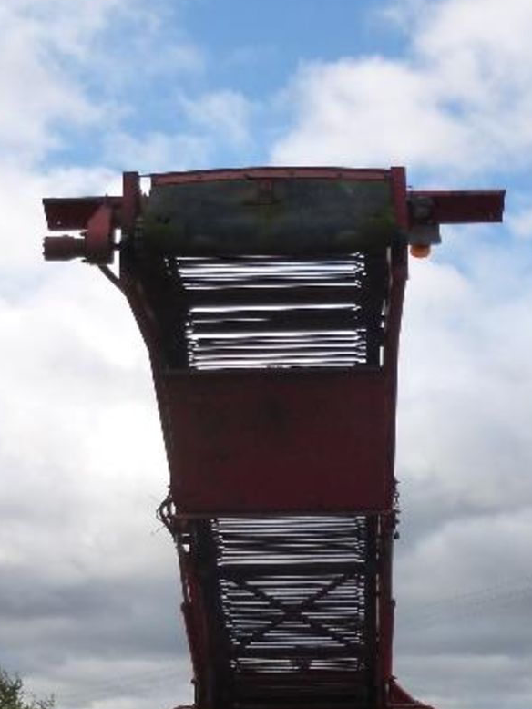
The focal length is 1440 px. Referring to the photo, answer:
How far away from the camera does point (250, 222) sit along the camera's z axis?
6.98 meters

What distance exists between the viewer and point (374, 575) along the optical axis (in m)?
8.35

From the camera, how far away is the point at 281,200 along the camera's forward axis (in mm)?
6993

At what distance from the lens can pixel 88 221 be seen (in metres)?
7.14

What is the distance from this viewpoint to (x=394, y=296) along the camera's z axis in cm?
716

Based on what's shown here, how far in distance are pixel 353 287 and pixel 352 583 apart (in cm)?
211

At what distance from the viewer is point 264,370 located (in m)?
7.58

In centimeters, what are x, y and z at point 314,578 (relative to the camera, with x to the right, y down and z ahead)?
(29, 134, 852)

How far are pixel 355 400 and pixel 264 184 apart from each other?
127 cm

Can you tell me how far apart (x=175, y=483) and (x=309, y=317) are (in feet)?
3.97

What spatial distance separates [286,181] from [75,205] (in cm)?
106

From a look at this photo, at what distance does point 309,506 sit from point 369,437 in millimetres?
498

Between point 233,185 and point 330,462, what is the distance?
159 centimetres

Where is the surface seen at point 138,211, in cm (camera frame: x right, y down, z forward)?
(-61, -68, 710)

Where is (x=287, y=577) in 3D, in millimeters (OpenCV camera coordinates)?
(127, 1335, 8551)

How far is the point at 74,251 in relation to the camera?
703 cm

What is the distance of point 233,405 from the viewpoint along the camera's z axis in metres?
7.64

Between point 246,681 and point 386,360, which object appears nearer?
point 386,360

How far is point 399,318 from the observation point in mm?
7252

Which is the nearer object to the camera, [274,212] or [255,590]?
[274,212]
